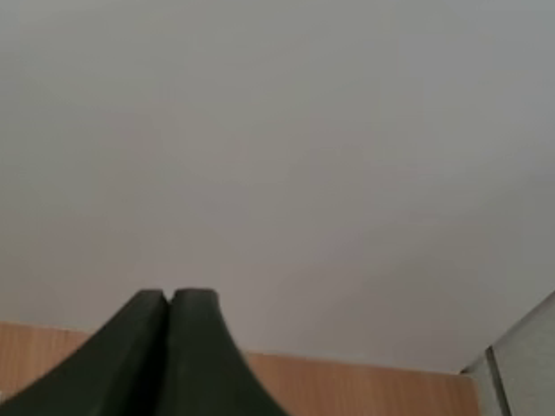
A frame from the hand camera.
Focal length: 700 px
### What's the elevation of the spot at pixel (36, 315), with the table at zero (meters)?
0.016

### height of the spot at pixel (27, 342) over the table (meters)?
0.000

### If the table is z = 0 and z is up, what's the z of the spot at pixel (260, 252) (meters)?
0.151

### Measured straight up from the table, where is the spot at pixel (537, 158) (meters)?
0.296

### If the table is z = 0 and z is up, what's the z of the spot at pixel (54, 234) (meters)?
0.135

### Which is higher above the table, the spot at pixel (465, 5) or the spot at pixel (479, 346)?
spot at pixel (465, 5)

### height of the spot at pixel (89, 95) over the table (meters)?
0.276

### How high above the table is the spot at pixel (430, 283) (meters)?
0.140

